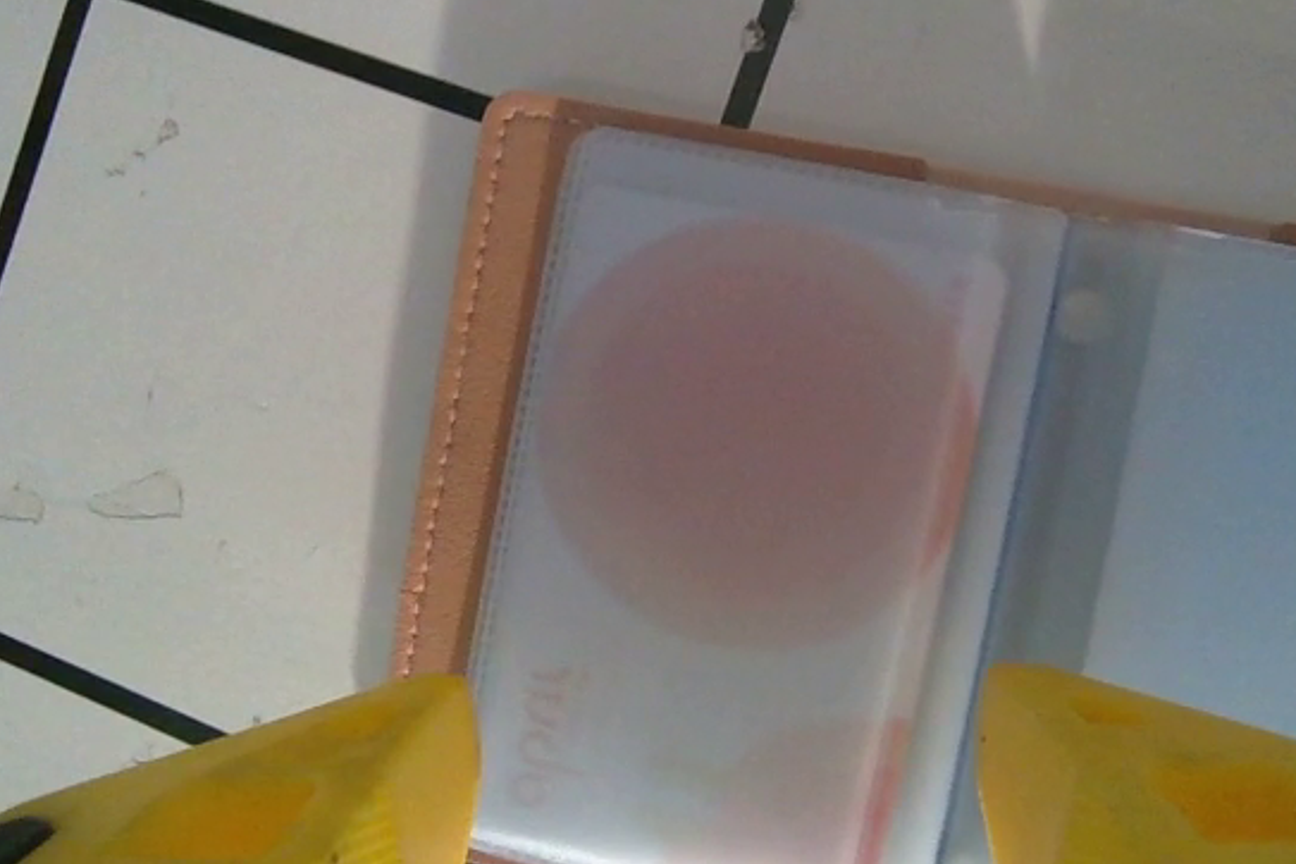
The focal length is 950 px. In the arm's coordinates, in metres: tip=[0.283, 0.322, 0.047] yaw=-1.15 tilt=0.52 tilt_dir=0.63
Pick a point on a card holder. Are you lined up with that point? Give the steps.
Card holder: at (449, 433)
Where the gripper would land: (746, 653)
Gap right in the image ≈ -0.040 m
Gap up in the image ≈ 0.029 m
Image right, in the arm's axes = (cos(yaw), sin(yaw)) = (cos(-1.15), sin(-1.15)) = (0.408, -0.913)
Image up, in the arm's axes = (-sin(yaw), cos(yaw)) = (0.913, 0.408)
Move = gap right × image right + gap up × image up = -0.040 × (0.408, -0.913) + 0.029 × (0.913, 0.408) = (0.010, 0.048) m
Target = tip + move = (0.283, 0.322) + (0.010, 0.048) = (0.293, 0.370) m
Length of the move = √(0.010² + 0.048²) = 0.049 m
Lined up (within 0.02 m)? 0.049 ≥ 0.02, so no
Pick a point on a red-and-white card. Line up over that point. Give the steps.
Red-and-white card: at (753, 433)
Where the gripper would land: (746, 653)
Gap right in the image ≈ 0.001 m
Gap up in the image ≈ 0.028 m
Image right, in the arm's axes = (cos(yaw), sin(yaw)) = (cos(-1.15), sin(-1.15)) = (0.408, -0.913)
Image up, in the arm's axes = (-sin(yaw), cos(yaw)) = (0.913, 0.408)
Move = gap right × image right + gap up × image up = 0.001 × (0.408, -0.913) + 0.028 × (0.913, 0.408) = (0.026, 0.011) m
Target = tip + move = (0.283, 0.322) + (0.026, 0.011) = (0.309, 0.333) m
Length of the move = √(0.026² + 0.011²) = 0.028 m
Lined up already (within 0.02 m)? 0.028 ≥ 0.02, so no
